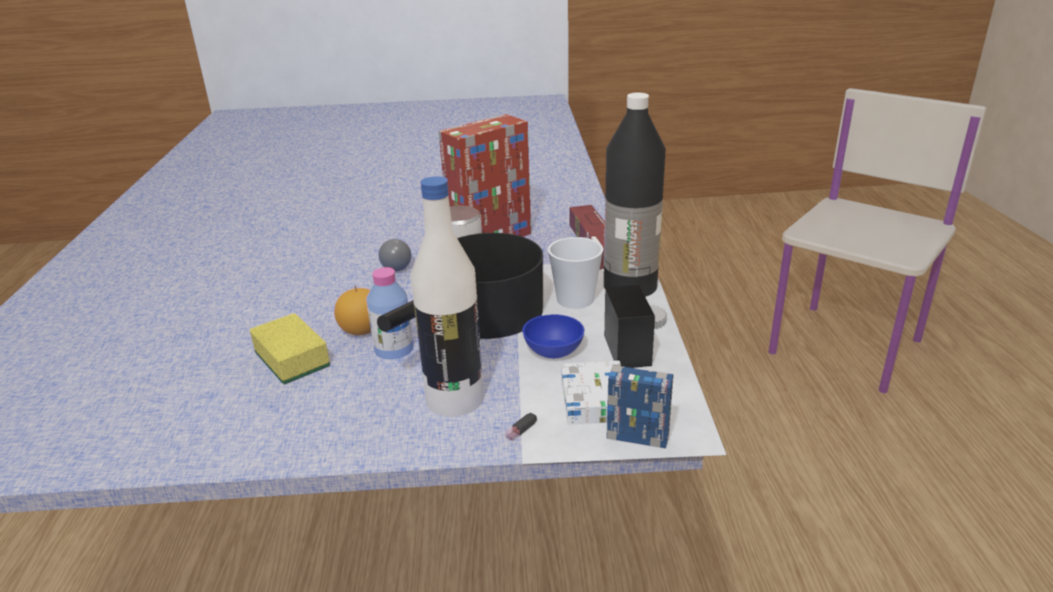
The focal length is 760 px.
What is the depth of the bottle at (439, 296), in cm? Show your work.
Actual size ~ 7.2 cm
Edge pixels: (414, 300), (475, 292)
Size in pixels = sqrt((475 - 414)**2 + (300 - 292)**2) = 62 px
Distance = focal length * actual size / size in pixels = 760 * 7.2 / 62 = 88.3 cm
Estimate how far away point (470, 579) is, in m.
1.881
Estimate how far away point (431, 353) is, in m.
0.918
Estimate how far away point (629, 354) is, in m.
1.026
